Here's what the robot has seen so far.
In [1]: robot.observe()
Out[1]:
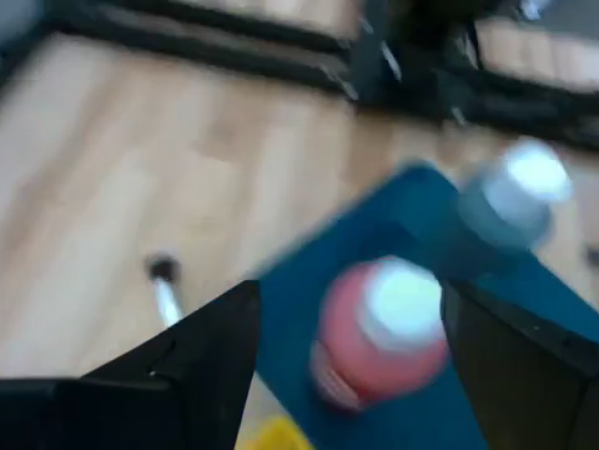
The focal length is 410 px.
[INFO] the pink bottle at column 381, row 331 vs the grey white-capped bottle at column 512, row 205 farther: the grey white-capped bottle
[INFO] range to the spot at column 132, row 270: 30.9 centimetres
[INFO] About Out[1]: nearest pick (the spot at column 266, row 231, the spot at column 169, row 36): the spot at column 266, row 231
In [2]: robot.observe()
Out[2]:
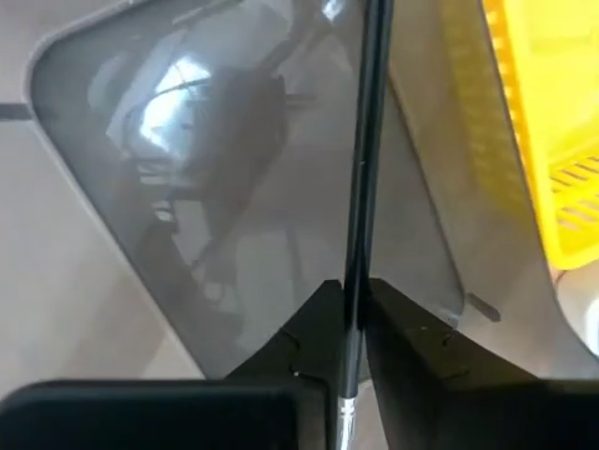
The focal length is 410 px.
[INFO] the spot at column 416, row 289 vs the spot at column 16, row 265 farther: the spot at column 416, row 289
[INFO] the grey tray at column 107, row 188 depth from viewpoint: 14.9 centimetres
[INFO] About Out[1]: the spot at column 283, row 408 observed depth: 26.7 centimetres
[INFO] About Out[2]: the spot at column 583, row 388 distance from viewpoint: 3.3 centimetres
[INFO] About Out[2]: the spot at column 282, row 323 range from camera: 17.4 centimetres
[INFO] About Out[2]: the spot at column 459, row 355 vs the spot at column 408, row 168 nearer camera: the spot at column 459, row 355
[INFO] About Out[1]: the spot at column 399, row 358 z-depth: 14.9 centimetres
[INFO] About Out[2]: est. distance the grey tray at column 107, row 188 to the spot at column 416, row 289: 13.2 centimetres
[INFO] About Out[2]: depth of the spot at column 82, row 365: 16.6 centimetres
